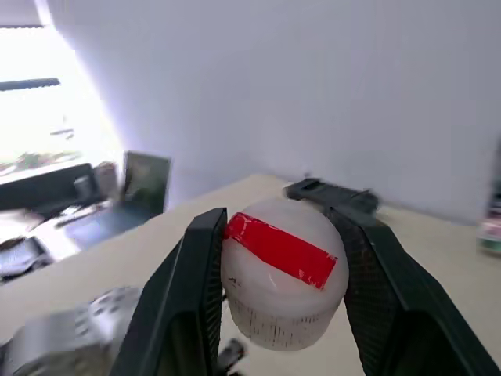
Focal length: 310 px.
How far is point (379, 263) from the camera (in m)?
0.066
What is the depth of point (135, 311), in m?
0.060
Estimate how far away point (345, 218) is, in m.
0.084
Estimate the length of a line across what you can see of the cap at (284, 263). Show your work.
Actual span ≈ 4.1 cm
Opposite edges: (284, 199), (284, 348)
Span in the image = 348 - 199 = 149 px
